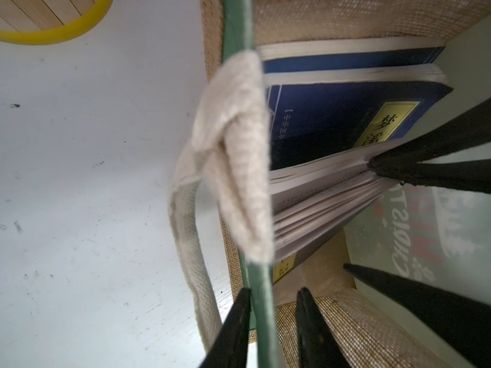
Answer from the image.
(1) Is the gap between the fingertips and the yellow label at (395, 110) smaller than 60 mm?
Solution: No.
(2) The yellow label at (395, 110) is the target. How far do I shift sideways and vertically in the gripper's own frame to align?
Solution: Right 87 mm / up 63 mm.
